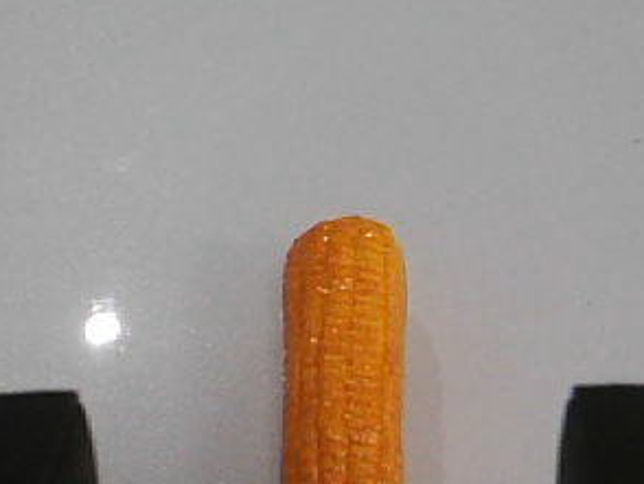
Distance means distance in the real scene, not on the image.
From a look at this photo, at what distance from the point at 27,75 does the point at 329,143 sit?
145 millimetres

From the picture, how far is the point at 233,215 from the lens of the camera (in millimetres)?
440

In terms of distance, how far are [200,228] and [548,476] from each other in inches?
6.45

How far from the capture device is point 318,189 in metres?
0.45

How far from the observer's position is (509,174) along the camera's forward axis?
44.7cm

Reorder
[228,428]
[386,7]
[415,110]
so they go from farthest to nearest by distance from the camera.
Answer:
[386,7], [415,110], [228,428]

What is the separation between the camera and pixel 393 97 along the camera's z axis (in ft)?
1.55

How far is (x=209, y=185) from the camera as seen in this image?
0.45 meters

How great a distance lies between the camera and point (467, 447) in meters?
0.38

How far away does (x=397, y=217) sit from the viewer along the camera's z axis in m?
0.44

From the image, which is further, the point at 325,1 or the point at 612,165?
the point at 325,1

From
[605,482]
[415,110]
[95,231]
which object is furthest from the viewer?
[415,110]

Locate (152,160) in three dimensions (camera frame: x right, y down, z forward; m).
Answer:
(-0.073, -0.035, 0.458)

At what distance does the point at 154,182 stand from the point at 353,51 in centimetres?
11.3

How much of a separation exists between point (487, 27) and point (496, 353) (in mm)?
171

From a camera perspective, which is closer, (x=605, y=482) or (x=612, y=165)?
(x=605, y=482)

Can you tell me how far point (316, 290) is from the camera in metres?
0.36

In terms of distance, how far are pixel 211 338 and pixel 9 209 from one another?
10.7 cm

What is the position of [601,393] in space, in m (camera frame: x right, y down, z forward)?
(0.028, 0.015, 0.112)

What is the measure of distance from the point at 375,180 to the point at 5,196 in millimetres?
155

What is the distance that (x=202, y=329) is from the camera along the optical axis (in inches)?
16.11

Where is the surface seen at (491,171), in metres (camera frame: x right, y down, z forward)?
(0.070, -0.029, 0.448)

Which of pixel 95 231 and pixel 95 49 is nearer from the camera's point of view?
pixel 95 231
